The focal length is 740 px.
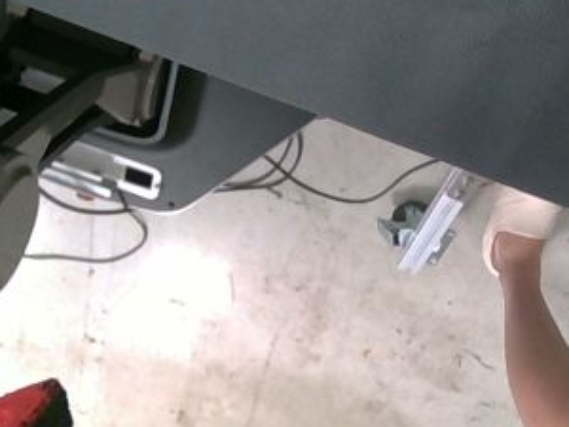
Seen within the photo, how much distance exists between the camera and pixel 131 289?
1.745m

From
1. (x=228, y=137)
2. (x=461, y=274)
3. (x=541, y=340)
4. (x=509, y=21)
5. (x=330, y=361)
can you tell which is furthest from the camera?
(x=330, y=361)

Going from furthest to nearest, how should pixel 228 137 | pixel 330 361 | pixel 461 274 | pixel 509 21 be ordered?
pixel 330 361 > pixel 461 274 > pixel 228 137 > pixel 509 21

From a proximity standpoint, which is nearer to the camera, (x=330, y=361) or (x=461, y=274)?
(x=461, y=274)

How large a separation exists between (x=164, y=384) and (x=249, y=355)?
295 mm

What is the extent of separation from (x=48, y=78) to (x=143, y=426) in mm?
1503

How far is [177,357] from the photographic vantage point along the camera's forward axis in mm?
1881

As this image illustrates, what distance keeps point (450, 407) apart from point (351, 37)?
1708 millimetres

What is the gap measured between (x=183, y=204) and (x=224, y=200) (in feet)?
1.450

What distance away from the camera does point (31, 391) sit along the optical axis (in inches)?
3.61

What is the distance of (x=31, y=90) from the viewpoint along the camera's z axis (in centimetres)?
83.2

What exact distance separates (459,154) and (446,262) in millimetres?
1293

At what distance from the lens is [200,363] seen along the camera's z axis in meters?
1.873

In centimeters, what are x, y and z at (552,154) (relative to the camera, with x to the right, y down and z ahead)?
(8.2, -1.8, 21.7)

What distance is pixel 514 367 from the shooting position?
1.062 metres

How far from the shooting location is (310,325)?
1.695m

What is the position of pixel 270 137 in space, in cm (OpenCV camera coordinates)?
(-1.7, -9.8, 95.8)

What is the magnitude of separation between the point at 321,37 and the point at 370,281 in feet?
4.517

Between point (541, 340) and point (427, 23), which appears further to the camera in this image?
point (541, 340)

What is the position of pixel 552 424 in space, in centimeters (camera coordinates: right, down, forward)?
(36.0, 28.3, 94.5)

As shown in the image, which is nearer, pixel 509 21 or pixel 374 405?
pixel 509 21

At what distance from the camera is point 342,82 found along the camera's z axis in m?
0.217

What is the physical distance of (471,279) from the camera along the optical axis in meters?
1.493
